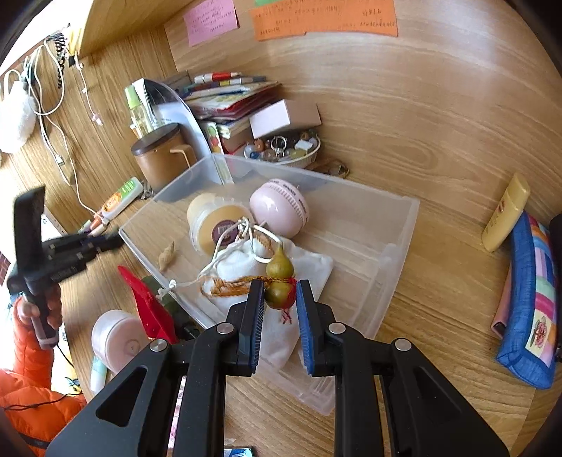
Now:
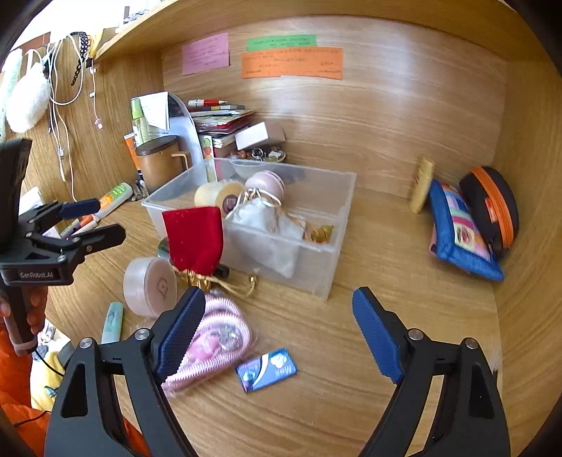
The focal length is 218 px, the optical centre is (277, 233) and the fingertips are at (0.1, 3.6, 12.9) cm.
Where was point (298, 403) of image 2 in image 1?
out of view
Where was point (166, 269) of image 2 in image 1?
[137, 331]
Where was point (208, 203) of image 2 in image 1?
[192, 232]
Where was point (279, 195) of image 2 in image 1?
[293, 225]
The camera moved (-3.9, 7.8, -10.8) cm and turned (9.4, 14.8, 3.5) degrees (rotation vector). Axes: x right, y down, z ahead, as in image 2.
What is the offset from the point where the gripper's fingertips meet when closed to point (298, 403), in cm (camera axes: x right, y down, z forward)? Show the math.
Same point in image 1: out of view, so can't triangulate
Depth by eye ≈ 14.0 cm
Right of the camera ≈ 1.8 cm
Down from the camera ≈ 14.2 cm
From the fingertips = (right, down, depth) − fingertips = (1.8, 14.2, 14.0) − (0.1, 3.6, 12.9) = (1.7, 10.6, 1.1) cm
Between the fingers? no
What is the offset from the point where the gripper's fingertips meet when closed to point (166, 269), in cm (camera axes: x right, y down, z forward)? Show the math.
Same point in image 1: (137, 331)
Lens distortion: too large to triangulate
Depth by eye ≈ 20.5 cm
Right of the camera ≈ -11.7 cm
Down from the camera ≈ 3.8 cm
From the fingertips = (right, down, depth) − fingertips = (-11.7, 3.8, 20.5) − (0.1, 3.6, 12.9) = (-11.8, 0.2, 7.6) cm
Between the fingers? no
